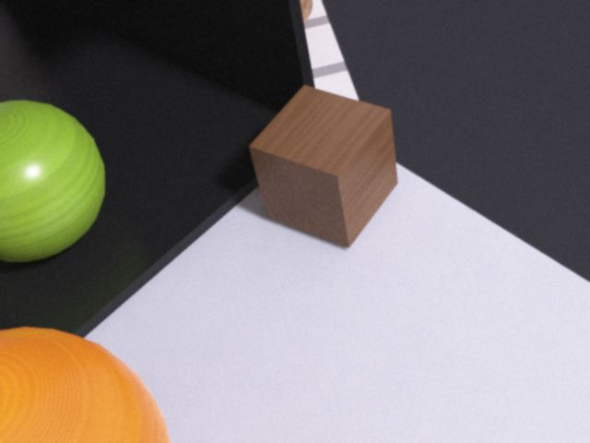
Who is nearer to the camera, the cube at pixel (x=325, y=164) or the surface at (x=541, y=239)?

The cube at pixel (x=325, y=164).

how far away is the surface at (x=256, y=126) from the camera in this shot
Use m. A rough figure will do.

0.40 m.

Can you see whether the surface at (x=354, y=256) or the surface at (x=158, y=440) is farther from the camera?

The surface at (x=354, y=256).

